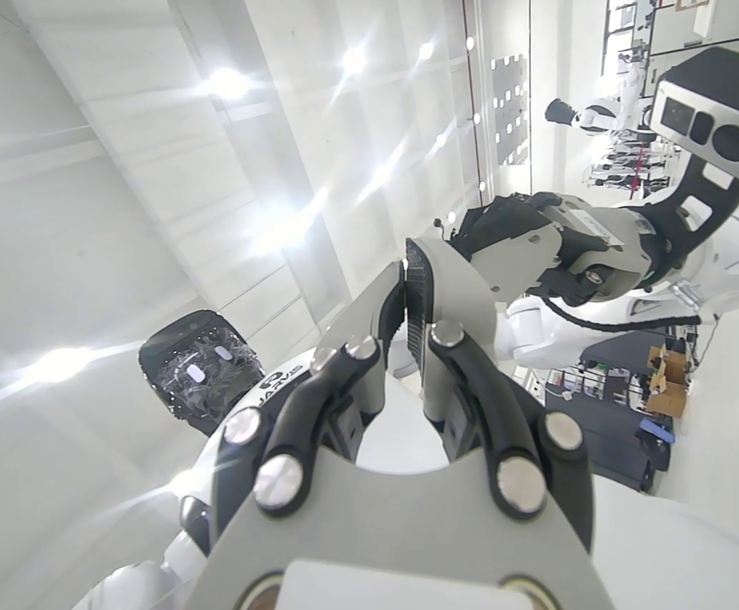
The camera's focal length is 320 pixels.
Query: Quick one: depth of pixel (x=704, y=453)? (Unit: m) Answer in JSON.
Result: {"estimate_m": 2.56}
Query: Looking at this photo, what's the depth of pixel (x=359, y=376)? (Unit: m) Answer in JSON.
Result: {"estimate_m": 0.08}
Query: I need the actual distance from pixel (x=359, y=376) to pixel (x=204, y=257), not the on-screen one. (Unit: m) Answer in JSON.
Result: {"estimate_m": 4.60}
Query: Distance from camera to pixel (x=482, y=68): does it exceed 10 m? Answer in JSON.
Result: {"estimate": false}
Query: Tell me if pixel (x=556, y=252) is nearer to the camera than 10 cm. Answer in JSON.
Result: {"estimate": false}
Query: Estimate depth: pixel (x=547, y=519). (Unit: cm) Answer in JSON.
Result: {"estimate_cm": 5}
